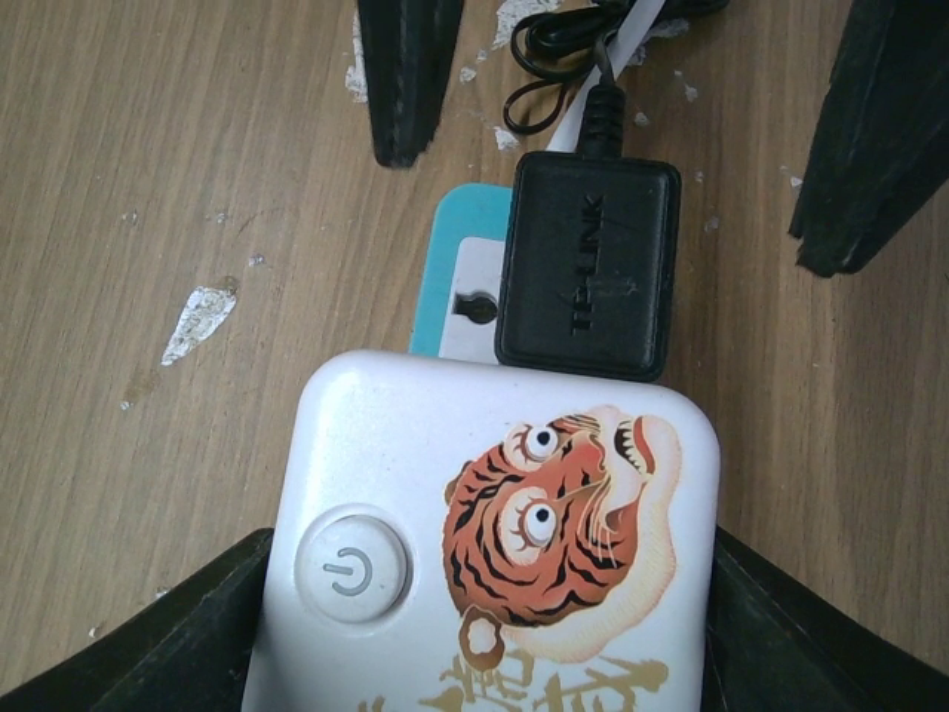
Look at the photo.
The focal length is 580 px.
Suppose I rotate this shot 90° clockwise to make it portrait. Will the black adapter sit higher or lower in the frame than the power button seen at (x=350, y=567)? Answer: lower
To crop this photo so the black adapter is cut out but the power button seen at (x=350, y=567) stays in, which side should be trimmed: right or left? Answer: right
